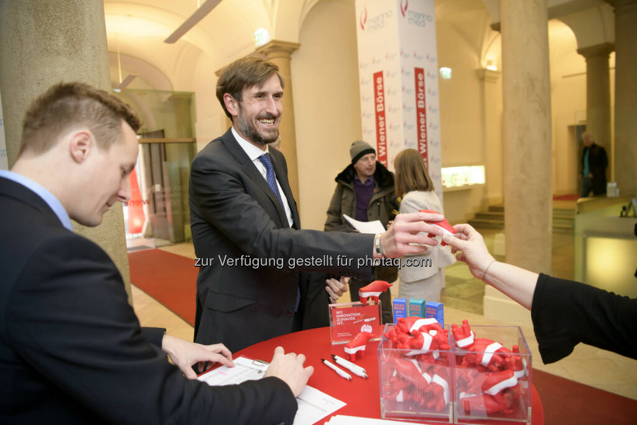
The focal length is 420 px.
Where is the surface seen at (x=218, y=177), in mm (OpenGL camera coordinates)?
(-394, 137, -1640)

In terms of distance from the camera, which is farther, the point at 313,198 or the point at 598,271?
the point at 313,198

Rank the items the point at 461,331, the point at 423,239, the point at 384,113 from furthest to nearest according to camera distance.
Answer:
the point at 384,113 → the point at 423,239 → the point at 461,331

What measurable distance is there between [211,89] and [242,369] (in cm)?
1032

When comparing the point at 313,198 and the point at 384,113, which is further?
the point at 313,198

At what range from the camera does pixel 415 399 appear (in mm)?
1146

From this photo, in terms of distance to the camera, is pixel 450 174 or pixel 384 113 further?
pixel 450 174

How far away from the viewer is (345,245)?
1.49 meters

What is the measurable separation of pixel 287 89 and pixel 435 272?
18.7 ft

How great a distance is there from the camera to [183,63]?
11.8 m

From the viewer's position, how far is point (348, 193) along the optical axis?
4.28 meters

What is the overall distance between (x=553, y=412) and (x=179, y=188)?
10292 millimetres

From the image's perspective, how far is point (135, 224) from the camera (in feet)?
36.6

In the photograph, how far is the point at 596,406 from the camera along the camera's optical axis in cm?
282

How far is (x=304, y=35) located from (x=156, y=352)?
846cm

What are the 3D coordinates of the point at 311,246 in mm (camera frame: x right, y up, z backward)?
(-26, -121, -1495)

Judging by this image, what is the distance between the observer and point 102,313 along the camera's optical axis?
756mm

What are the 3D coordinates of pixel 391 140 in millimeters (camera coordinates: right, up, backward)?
(926, 914, -5266)

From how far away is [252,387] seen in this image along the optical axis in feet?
3.38

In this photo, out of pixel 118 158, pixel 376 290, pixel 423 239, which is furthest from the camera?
pixel 376 290

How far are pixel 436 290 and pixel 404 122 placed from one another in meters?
2.41

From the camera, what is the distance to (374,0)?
17.1 ft

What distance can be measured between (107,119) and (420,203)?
2838mm
